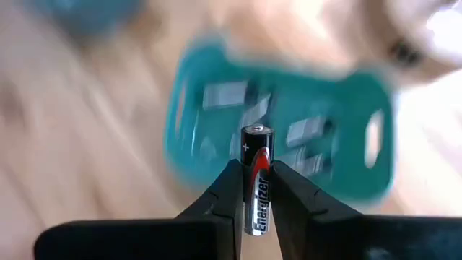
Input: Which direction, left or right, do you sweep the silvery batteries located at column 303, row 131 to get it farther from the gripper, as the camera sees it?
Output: right
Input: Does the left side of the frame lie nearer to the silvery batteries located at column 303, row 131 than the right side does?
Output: no
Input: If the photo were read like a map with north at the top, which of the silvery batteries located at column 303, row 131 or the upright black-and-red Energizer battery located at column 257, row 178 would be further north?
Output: the silvery batteries
